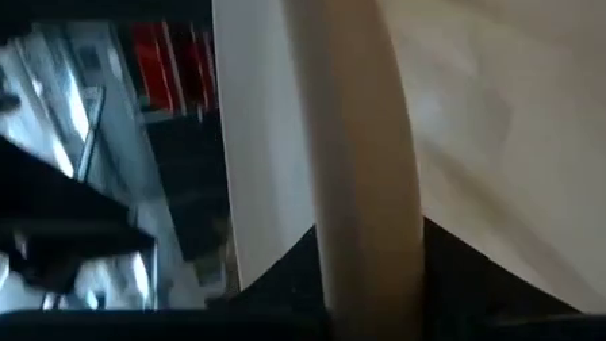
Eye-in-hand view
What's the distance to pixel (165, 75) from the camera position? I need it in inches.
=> 153.2
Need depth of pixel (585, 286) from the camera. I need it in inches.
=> 9.1
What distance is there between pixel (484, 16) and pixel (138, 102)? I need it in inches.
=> 164.2
